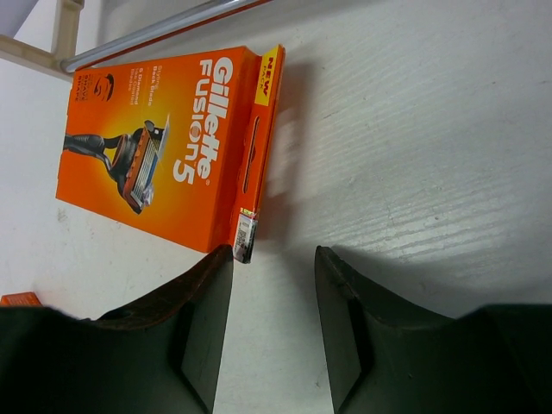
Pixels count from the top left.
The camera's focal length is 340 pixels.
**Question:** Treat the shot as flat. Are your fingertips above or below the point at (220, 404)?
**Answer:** above

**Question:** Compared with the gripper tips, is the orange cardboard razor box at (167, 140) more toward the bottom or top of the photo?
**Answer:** top

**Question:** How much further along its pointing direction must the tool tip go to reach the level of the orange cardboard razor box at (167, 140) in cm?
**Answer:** around 6.4 cm

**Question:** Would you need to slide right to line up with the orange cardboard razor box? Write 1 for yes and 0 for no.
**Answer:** 0

